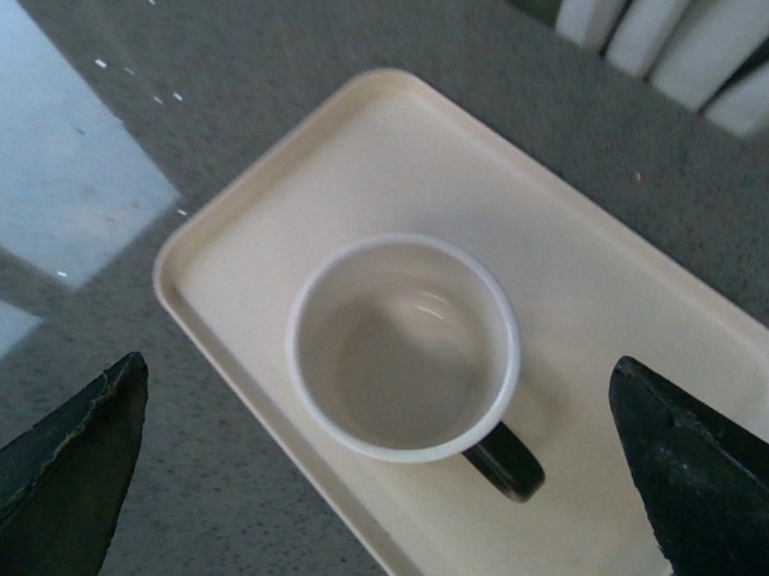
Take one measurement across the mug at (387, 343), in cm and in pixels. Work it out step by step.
Real size ≈ 10.6 cm
Edge pixels: (290, 314), (515, 381)
Size in pixels = sqrt((515 - 290)^2 + (381 - 314)^2) = 235 px
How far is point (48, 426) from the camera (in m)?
0.078
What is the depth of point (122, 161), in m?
0.442
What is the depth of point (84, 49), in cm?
50.6
